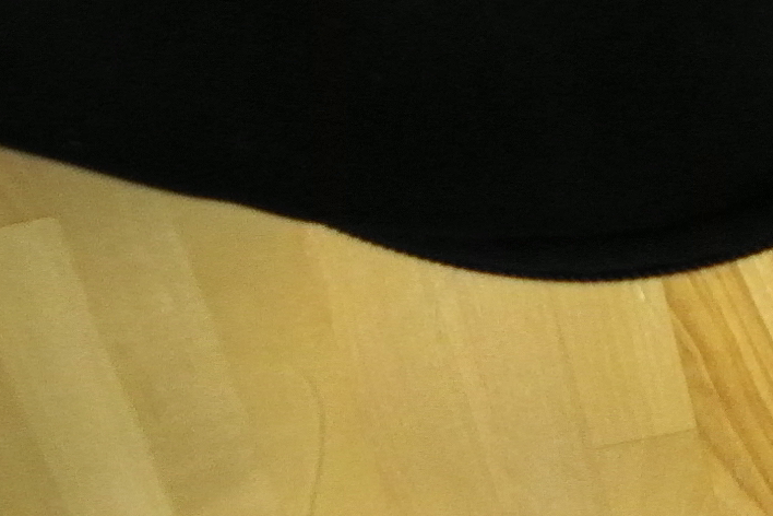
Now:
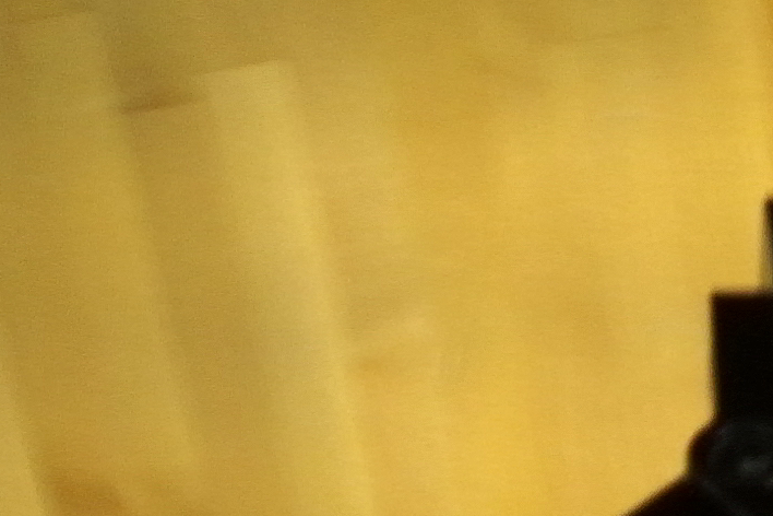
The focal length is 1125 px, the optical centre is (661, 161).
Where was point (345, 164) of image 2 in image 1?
[145, 331]
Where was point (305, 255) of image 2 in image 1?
[112, 434]
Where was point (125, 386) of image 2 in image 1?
out of view
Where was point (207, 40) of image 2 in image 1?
out of view
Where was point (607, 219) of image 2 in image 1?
[468, 373]
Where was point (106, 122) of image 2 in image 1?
out of view
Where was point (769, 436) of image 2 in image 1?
on the gripper
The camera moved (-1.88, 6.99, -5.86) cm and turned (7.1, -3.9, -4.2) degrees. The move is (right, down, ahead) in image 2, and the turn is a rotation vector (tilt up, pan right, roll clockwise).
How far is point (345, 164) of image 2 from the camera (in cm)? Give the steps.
Match in image 1: (145, 331)
Lens distortion: small
Corrected for the turn = (145, 331) rotated by (-7.1, 3.9, 4.2) degrees = (208, 434)
Shift in y = 434 - 164 = 270 px
Pixels from centre = 434 - 161 = 273 px
Depth = (focal length * move down - pixels from centre * move ahead) / shift = (1125 * 6.99 - 273 * (-5.86)) / 270 = (7863.75 - (-1599.78)) / 270 = 9463.53 / 270 = 35.1 cm
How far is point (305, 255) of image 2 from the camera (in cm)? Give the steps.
Match in image 1: (112, 434)
Lens distortion: small
Corrected for the turn = (112, 434) rotated by (-7.1, 3.9, 4.2) degrees = (163, 537)
Shift in y = 537 - 255 = 282 px
Pixels from centre = 537 - 161 = 376 px
Depth = (focal length * move down - pixels from centre * move ahead) / shift = (1125 * 6.99 - 376 * (-5.86)) / 282 = (7863.75 - (-2203.36)) / 282 = 10067.11 / 282 = 35.7 cm
